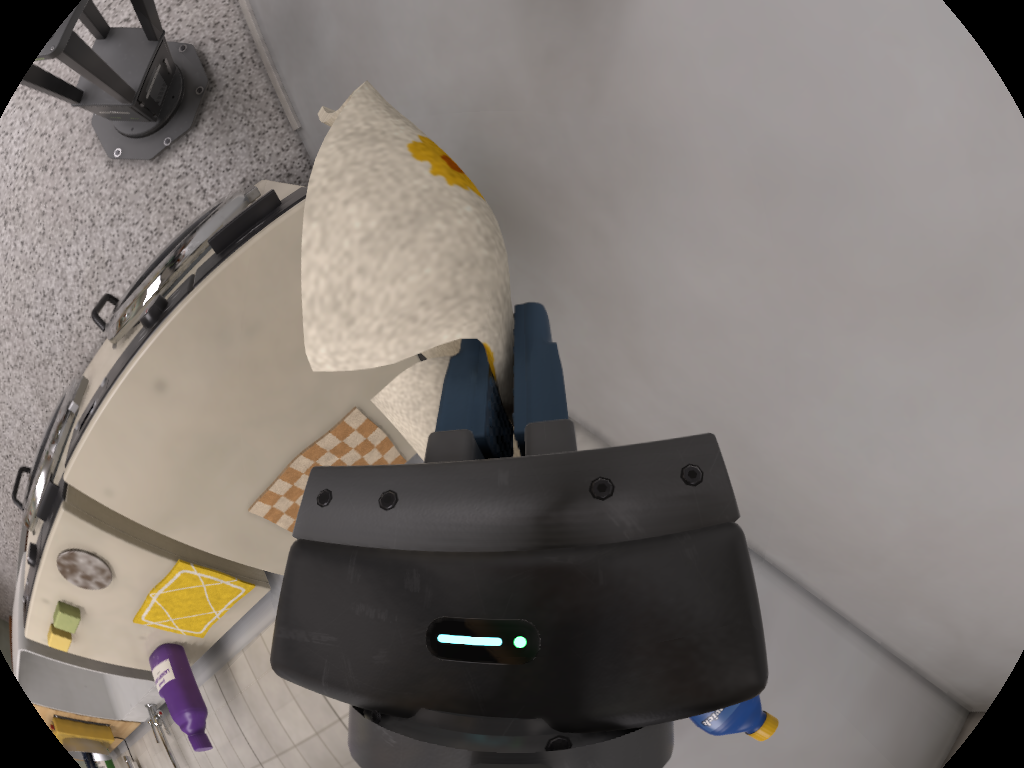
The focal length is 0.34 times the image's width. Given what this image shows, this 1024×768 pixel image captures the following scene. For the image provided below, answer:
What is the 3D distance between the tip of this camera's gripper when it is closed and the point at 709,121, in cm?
23.4

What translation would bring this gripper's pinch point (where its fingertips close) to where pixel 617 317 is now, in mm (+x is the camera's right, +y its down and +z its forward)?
(135, -71, 299)

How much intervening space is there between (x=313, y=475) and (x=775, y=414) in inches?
16.55

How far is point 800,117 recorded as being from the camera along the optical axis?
12.0 cm

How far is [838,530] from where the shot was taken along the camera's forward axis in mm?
304

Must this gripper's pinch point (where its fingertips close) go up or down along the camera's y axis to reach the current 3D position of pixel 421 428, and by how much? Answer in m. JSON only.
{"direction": "down", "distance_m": 0.039}

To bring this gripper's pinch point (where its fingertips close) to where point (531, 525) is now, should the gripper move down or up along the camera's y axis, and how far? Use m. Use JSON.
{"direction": "down", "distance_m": 0.040}

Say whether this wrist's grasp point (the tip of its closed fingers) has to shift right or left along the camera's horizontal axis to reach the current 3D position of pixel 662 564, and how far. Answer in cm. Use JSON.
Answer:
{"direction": "right", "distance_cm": 2.4}

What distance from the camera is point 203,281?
29.4 centimetres

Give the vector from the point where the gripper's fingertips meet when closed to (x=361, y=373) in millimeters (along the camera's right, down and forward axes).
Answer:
(-254, -3, 418)

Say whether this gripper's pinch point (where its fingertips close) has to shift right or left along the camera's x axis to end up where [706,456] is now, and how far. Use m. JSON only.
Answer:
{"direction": "right", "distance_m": 0.037}

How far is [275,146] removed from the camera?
2.496ft

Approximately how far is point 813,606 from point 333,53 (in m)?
1.431

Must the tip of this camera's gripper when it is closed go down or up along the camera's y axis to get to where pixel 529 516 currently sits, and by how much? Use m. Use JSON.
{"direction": "down", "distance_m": 0.039}

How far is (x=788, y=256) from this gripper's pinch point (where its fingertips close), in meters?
0.245

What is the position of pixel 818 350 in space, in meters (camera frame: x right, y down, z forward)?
(0.275, -0.030, 0.225)

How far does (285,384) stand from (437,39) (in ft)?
1.692

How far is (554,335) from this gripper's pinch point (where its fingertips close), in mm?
466

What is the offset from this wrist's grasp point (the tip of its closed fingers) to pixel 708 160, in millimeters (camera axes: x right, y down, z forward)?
(152, -159, 70)

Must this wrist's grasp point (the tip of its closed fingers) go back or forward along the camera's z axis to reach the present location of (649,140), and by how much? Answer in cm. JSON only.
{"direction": "forward", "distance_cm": 9.4}
